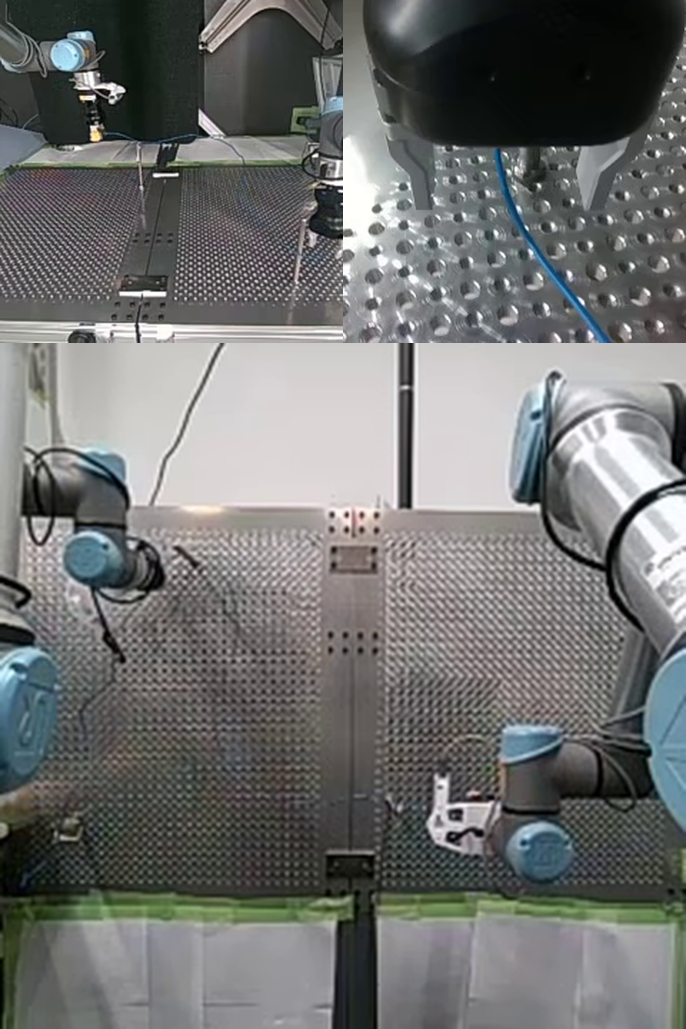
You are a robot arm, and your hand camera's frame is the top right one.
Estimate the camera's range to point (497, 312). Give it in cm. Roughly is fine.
about 18 centimeters
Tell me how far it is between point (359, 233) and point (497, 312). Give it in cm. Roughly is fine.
about 8 centimeters
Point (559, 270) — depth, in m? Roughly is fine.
about 0.20 meters
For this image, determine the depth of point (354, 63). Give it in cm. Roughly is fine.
about 166 centimeters
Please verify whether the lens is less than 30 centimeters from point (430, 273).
yes
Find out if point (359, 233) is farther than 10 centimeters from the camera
yes
